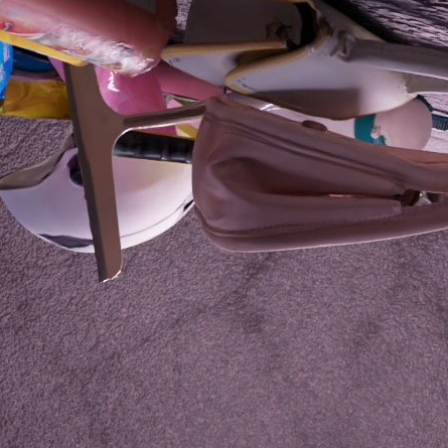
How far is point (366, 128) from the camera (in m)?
0.823
